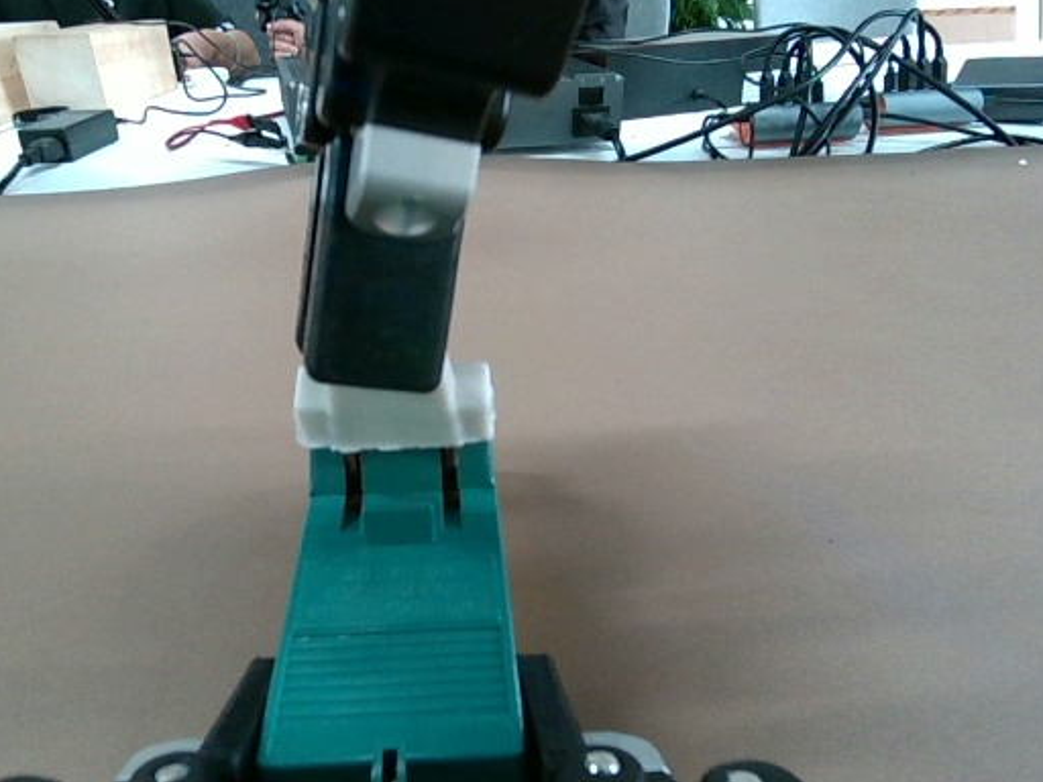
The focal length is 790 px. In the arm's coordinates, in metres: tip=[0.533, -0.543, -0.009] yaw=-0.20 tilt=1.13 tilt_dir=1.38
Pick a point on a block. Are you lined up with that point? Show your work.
Block: at (398, 595)
Going straight down, the gripper lands at: (405, 698)
Offset right in the picture ≈ 0.001 m
Offset up in the picture ≈ -0.003 m
Picture right, in the arm's axes = (cos(yaw), sin(yaw)) = (cos(-0.20), sin(-0.20)) = (0.980, -0.199)
Picture up, in the arm's axes = (-sin(yaw), cos(yaw)) = (0.199, 0.980)
Move = offset right × picture right + offset up × picture up = 0.001 × (0.980, -0.199) + (-0.003) × (0.199, 0.980) = (0.000, -0.003) m
Goal = tip + move = (0.533, -0.543) + (0.000, -0.003) = (0.533, -0.546) m
Distance to move = √(0.000² + (-0.003)²) = 0.003 m
Lined up (within 0.02 m)? 0.003 < 0.02, so yes
